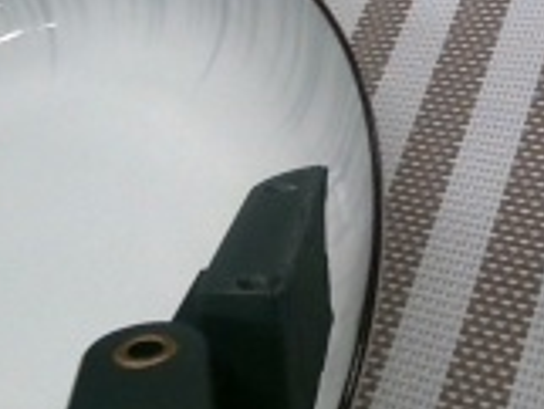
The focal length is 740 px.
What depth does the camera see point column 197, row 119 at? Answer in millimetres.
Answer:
172 millimetres, roughly.
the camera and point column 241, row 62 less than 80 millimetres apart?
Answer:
No.
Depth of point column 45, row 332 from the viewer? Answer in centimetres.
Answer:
I'd estimate 16.7 centimetres.
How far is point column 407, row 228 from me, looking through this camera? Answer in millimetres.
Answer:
That's 139 millimetres.
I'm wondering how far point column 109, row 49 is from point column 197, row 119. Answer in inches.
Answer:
Around 1.2 inches.
